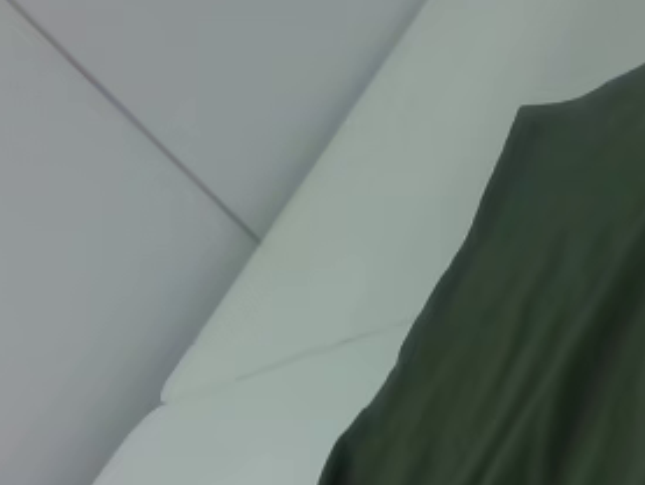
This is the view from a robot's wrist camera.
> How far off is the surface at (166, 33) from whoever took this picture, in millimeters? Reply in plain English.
The distance from the camera to the surface at (166, 33) is 1194 mm.
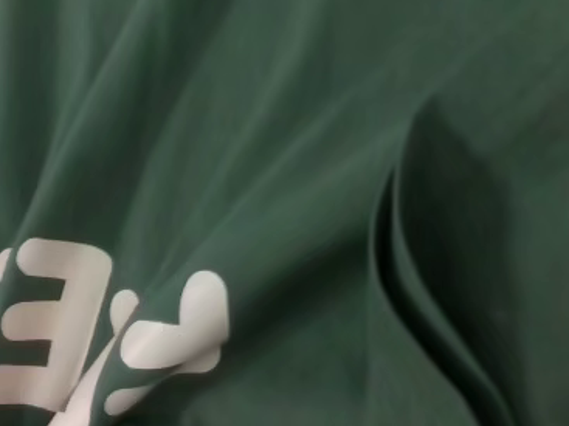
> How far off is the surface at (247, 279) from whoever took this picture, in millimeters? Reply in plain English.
The distance from the camera to the surface at (247, 279) is 233 mm.
